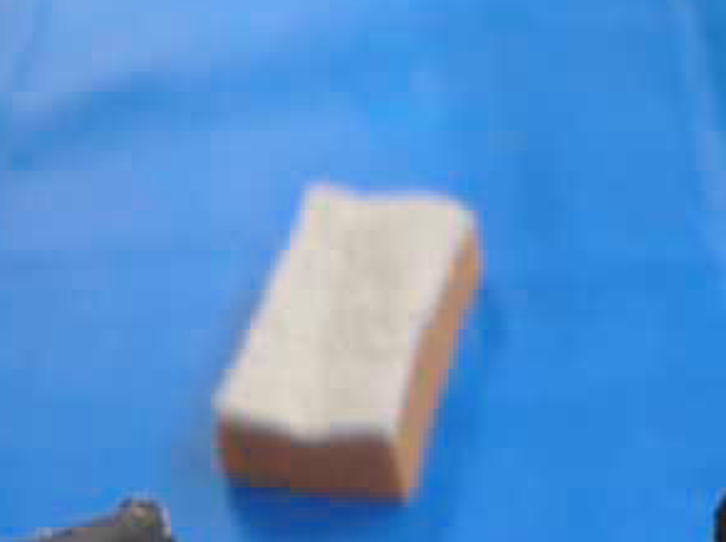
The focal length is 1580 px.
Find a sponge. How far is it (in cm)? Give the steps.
Pixel: (330, 389)
Edge pixels: (257, 313), (447, 370)
Apparent span = sqrt((447 - 257)^2 + (370 - 313)^2) = 198 px
Real span ≈ 6.1 cm
Depth = focal length * real span / apparent span = 1580 * 6.1 / 198 = 48.7 cm
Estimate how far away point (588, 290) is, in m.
0.521
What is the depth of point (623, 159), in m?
0.566
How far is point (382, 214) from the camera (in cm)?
51.2
